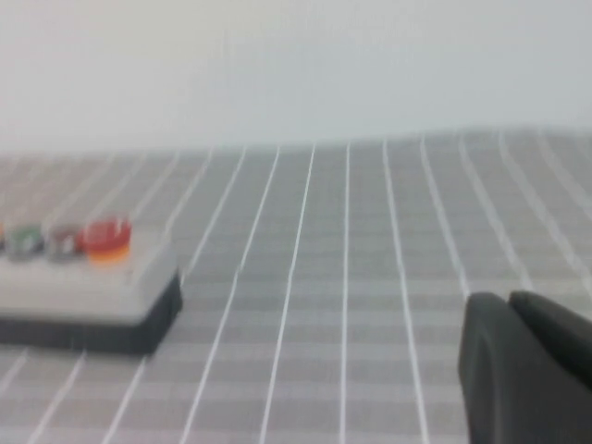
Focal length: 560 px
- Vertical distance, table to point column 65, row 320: 3 centimetres
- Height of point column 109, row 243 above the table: 8 centimetres
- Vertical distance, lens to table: 27 centimetres
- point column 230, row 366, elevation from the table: 0 centimetres
